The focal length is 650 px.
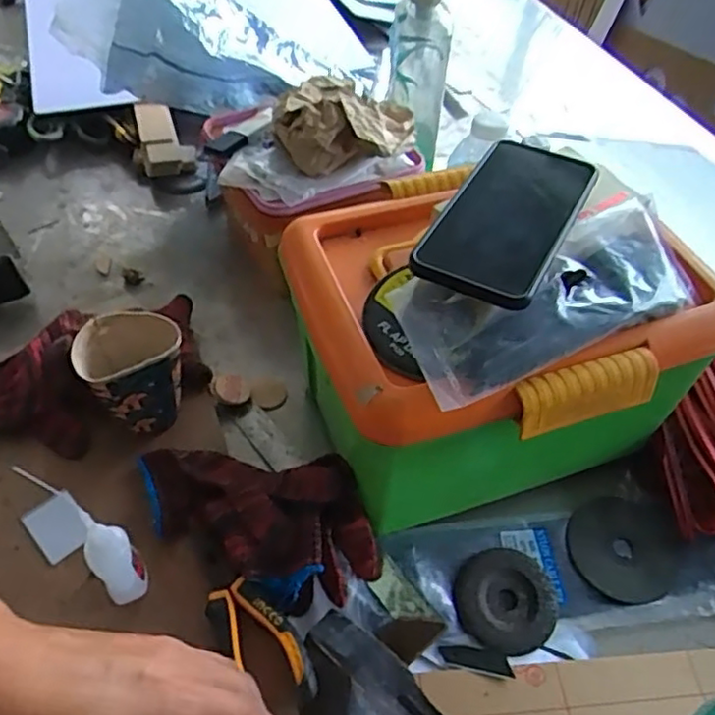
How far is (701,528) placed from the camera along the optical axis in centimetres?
52.7

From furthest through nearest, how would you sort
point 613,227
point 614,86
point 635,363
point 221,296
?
point 614,86 → point 221,296 → point 613,227 → point 635,363

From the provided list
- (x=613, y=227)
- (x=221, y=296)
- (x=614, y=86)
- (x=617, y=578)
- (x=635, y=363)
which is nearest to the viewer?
(x=635, y=363)

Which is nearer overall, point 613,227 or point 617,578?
point 613,227

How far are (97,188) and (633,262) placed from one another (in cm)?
65.1

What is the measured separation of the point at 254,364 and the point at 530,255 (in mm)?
322

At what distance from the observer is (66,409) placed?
557mm

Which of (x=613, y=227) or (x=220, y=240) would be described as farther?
(x=220, y=240)

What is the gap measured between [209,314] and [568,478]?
0.394 m

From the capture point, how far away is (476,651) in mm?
477

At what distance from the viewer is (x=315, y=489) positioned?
47.7 cm

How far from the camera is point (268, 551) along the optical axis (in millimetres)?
472

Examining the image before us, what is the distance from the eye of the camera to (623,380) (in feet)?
1.368

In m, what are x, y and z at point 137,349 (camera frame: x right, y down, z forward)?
(-0.181, -0.007, 0.535)

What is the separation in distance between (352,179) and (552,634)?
44.4cm

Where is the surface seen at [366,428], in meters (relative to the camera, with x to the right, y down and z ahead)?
(0.006, 0.043, 0.392)

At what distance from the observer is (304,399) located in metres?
0.620

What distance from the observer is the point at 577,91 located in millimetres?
1086

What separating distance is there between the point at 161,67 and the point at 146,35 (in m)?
0.032

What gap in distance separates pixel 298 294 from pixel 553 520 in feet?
0.928

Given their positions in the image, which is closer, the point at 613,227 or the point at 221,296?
the point at 613,227

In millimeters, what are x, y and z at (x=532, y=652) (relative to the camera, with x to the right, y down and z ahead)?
(128, 216, 477)

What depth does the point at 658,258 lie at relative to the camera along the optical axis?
44.8 centimetres
